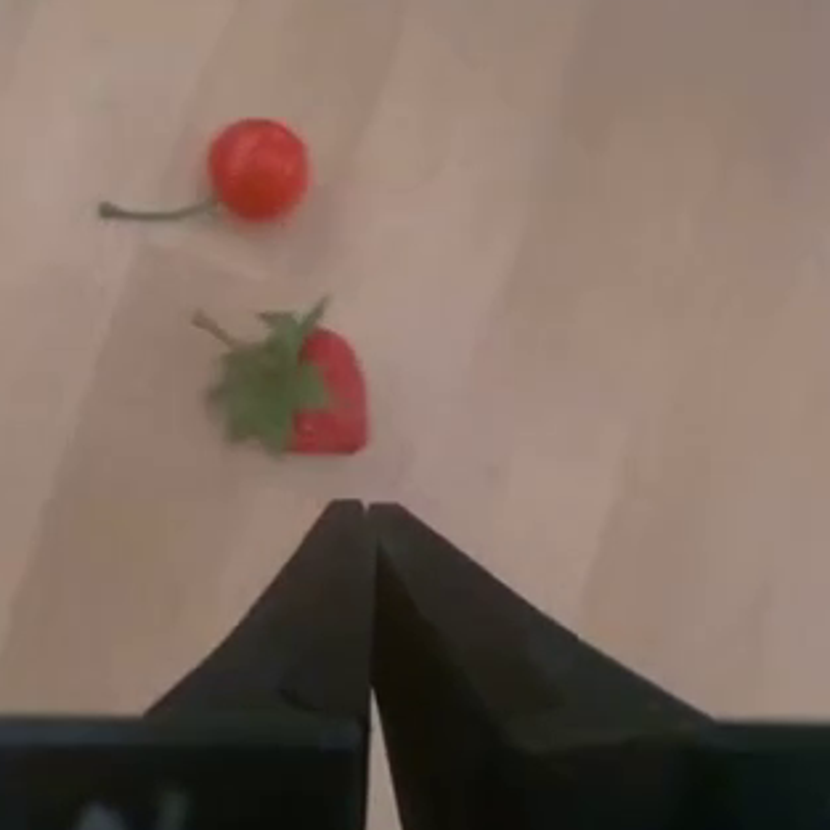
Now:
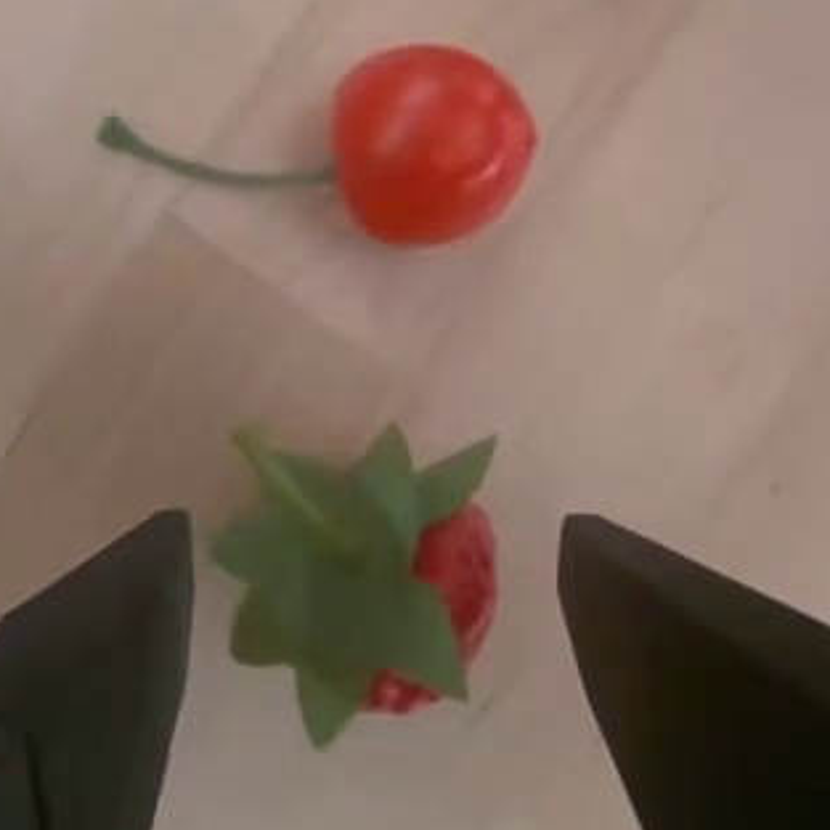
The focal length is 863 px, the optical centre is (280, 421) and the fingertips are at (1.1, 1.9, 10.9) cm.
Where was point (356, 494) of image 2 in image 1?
[271, 343]
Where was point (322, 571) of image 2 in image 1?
[259, 380]
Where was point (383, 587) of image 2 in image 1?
[289, 376]
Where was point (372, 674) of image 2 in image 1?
[293, 415]
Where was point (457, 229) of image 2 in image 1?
[286, 203]
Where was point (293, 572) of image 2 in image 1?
[249, 392]
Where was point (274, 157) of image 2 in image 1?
[188, 198]
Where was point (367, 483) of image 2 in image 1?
[276, 337]
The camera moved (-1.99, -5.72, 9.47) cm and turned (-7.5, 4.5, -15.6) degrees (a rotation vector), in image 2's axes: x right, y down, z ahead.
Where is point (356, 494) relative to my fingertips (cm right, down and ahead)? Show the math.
In image 1: (271, 343)
Lens distortion: small
Corrected for the turn = (271, 343) rotated by (7.5, -4.5, 15.6) degrees = (240, 219)
Parallax in y = 219 − 494 = -275 px
Pixels from centre = 219 − 421 = -202 px
Depth = (focal length × move down − pixels from centre × move ahead) ÷ parallax = (863 × (-5.72) − (-202) × 9.47) ÷ (-275) = (-4936.36 − (-1912.94)) ÷ (-275) = -3023.42 ÷ (-275) = 11.0 cm
Right of the camera = (x − centre x) × depth ÷ focal length = (356 − 280) × 11.0 ÷ 863 = 1.0 cm
Down from the camera = (y − centre y) × depth ÷ focal length = (494 − 421) × 11.0 ÷ 863 = 0.9 cm
From the fingertips = (right, down, depth) − fingertips = (1.0, 0.9, 11.0) − (1.1, 1.9, 10.9) = (-0.1, -1.0, 0.1) cm
Between the fingers? yes
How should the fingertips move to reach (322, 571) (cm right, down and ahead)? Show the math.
In image 1: (259, 380)
Lens distortion: small
Corrected for the turn = (259, 380) rotated by (7.5, -4.5, 15.6) degrees = (218, 253)
Parallax in y = 253 − 571 = -318 px
Pixels from centre = 253 − 421 = -168 px
Depth = (focal length × move down − pixels from centre × move ahead) ÷ parallax = (863 × (-5.72) − (-168) × 9.47) ÷ (-318) = (-4936.36 − (-1590.96)) ÷ (-318) = -3345.4 ÷ (-318) = 10.5 cm
Right of the camera = (x − centre x) × depth ÷ focal length = (322 − 280) × 10.5 ÷ 863 = 0.5 cm
Down from the camera = (y − centre y) × depth ÷ focal length = (571 − 421) × 10.5 ÷ 863 = 1.8 cm
From the fingertips = (right, down, depth) − fingertips = (0.5, 1.8, 10.5) − (1.1, 1.9, 10.9) = (-0.6, -0.1, -0.4) cm
Between the fingers? yes
